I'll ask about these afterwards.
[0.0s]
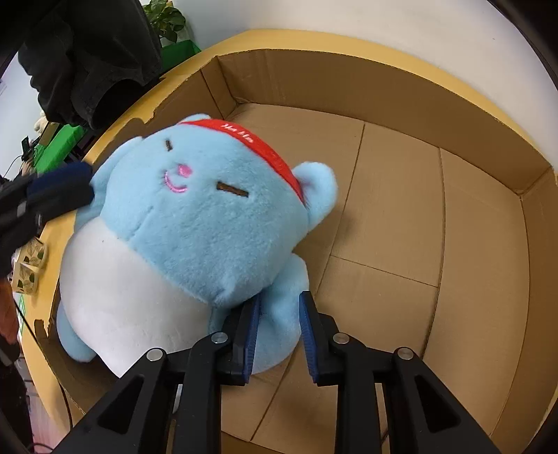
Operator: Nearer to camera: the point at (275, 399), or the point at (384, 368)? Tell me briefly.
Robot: Should be the point at (384, 368).
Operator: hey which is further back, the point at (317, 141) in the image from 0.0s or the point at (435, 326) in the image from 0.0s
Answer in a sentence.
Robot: The farther one is the point at (317, 141) in the image from 0.0s.
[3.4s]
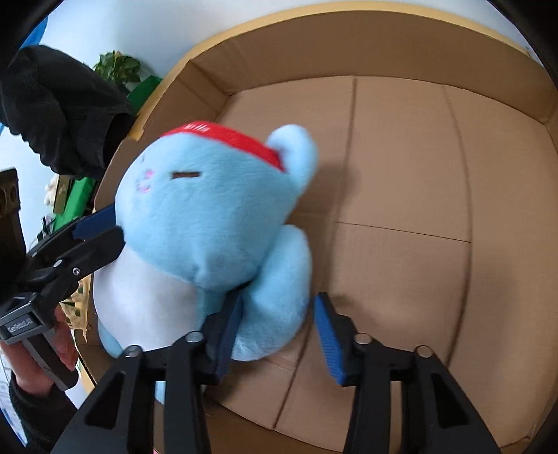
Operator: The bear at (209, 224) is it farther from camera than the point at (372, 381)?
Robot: yes
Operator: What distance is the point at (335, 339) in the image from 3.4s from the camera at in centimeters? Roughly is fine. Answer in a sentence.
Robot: It's roughly 8 centimeters from the lens.
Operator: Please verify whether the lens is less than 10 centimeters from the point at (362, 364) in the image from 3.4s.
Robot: yes
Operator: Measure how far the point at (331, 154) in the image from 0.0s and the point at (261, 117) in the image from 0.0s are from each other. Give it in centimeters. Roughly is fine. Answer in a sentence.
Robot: It comes to 11 centimeters.
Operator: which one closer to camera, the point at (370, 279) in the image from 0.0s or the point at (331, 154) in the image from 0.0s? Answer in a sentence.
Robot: That would be the point at (370, 279) in the image from 0.0s.
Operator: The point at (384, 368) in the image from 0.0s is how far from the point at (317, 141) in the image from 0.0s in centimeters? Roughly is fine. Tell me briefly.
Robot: Estimated: 22 centimeters.
